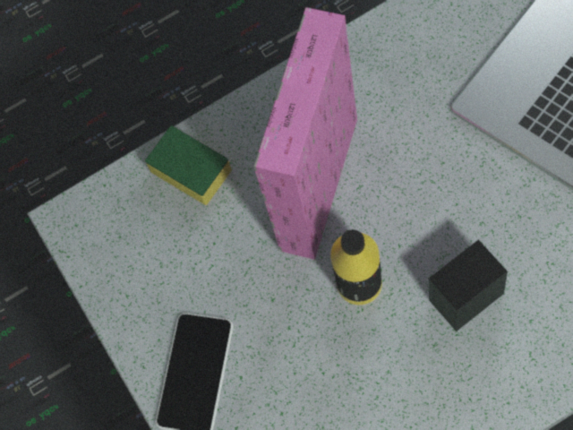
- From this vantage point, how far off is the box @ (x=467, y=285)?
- Roughly 1.7 m from the viewpoint.
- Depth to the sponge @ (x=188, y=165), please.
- It's 1.8 m away.
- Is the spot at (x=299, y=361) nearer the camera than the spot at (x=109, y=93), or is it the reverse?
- That would be the spot at (x=299, y=361).
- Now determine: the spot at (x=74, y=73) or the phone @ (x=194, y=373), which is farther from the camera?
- the spot at (x=74, y=73)
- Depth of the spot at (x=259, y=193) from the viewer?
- 1.9 m.
